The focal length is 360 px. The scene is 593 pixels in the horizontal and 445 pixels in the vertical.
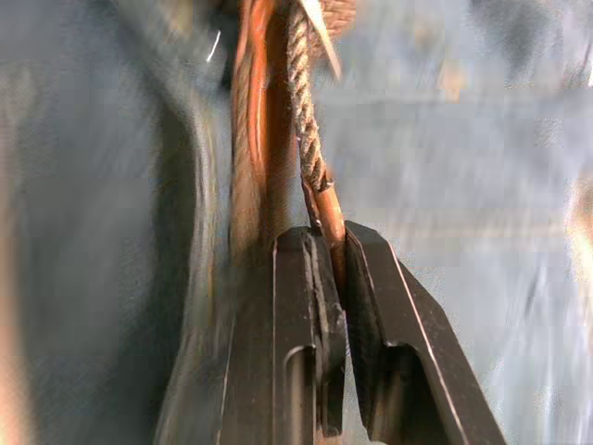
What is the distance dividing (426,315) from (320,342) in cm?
1.9

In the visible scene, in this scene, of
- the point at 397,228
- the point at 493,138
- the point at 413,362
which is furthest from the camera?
the point at 493,138

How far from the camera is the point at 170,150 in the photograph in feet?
0.38

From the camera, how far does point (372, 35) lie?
7.18 inches

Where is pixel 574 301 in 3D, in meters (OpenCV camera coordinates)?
(0.164, 0.046, 0.212)

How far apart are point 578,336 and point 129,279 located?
0.24m

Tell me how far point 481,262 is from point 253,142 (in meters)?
0.14

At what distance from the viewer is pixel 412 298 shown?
6.6 cm

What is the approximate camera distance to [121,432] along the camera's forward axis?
0.10 m

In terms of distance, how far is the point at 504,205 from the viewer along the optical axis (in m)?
0.20

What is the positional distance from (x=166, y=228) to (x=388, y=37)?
6.06 inches

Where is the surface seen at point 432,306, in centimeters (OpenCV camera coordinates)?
(2.5, 1.5, 6.6)

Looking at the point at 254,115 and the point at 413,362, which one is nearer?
the point at 413,362

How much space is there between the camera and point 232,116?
0.11 meters

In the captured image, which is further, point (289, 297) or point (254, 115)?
point (254, 115)

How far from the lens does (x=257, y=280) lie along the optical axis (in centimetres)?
7.0

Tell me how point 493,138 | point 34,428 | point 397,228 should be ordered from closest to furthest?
point 34,428 → point 397,228 → point 493,138

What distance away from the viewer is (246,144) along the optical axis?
0.11 metres

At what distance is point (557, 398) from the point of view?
0.18 meters

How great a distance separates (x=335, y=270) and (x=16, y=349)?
89 mm

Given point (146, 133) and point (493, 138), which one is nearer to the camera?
point (146, 133)

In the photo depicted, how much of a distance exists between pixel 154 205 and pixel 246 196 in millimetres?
30

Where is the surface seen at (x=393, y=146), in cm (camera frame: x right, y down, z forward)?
(4.6, -3.6, 17.0)
